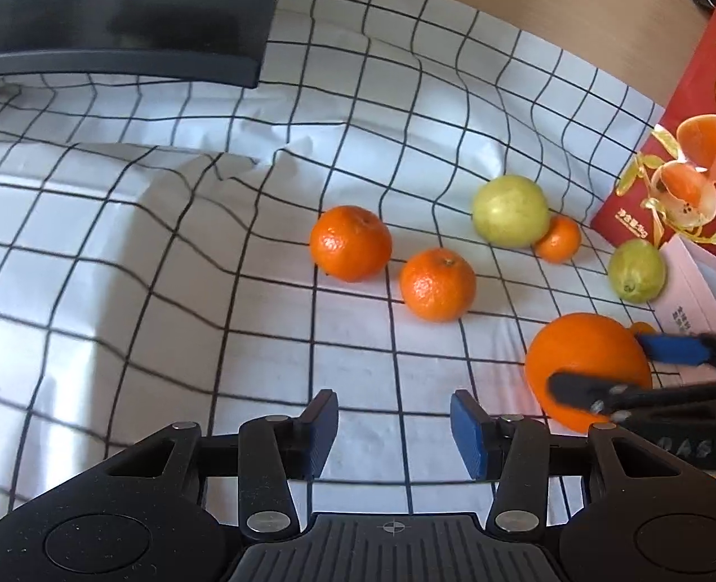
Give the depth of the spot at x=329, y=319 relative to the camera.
~242 mm
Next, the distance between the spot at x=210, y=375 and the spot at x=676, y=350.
~254 mm
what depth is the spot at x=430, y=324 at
~258 mm
